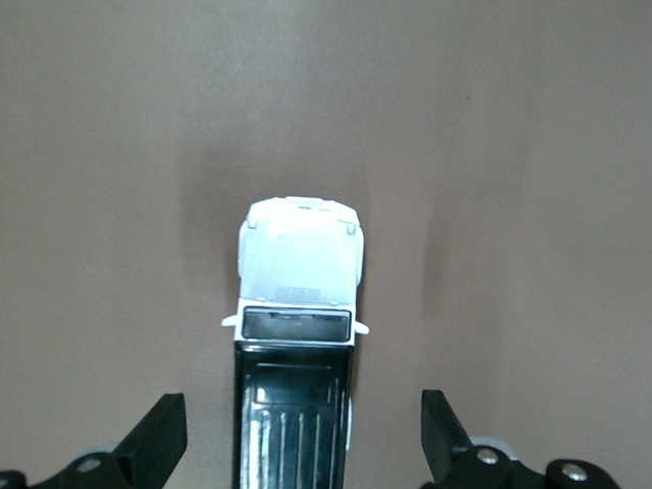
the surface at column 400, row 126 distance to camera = 185 mm
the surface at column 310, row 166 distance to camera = 185 mm
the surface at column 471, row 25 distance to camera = 180 mm
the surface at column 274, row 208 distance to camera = 164 mm
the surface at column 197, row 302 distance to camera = 191 mm
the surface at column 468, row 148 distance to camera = 187 mm
